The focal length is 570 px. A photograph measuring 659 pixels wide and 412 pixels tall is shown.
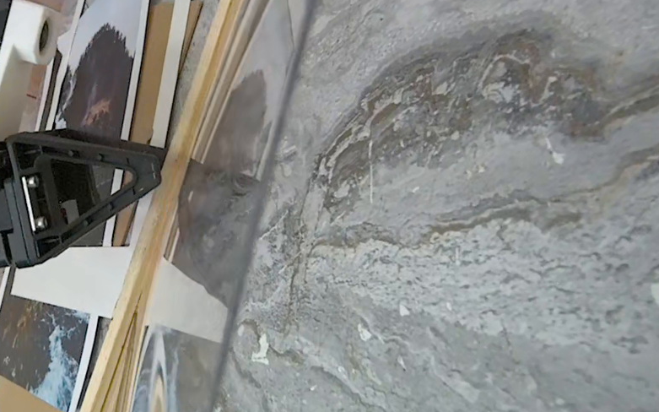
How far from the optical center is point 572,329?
0.191 meters

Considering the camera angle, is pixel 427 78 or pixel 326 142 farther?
pixel 326 142

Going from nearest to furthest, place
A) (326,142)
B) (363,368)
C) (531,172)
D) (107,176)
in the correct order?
(531,172), (363,368), (326,142), (107,176)

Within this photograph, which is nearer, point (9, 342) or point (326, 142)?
point (326, 142)

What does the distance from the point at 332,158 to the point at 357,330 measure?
7.6 cm

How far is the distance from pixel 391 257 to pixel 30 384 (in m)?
0.386

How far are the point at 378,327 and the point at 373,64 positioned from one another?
0.110 metres

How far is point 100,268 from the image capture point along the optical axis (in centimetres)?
41.9

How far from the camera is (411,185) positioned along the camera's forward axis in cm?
24.1

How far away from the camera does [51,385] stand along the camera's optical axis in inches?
16.80

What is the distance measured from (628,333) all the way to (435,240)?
0.064 meters

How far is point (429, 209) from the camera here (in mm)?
233

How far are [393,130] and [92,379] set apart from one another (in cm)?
27.5

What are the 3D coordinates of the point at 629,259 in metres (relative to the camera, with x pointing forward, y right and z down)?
(0.187, 0.077, 0.014)

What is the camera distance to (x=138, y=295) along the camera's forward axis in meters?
0.360

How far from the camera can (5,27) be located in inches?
11.05

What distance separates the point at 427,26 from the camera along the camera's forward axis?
0.255 metres

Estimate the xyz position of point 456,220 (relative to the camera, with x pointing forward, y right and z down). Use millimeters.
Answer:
(225, 41, 5)

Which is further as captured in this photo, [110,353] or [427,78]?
[110,353]

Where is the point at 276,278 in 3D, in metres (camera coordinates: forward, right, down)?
(0.280, -0.028, 0.033)

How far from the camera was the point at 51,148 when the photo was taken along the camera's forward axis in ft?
0.886

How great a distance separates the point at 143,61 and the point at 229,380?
0.918 feet

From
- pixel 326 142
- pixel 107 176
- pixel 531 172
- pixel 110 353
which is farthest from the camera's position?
pixel 107 176
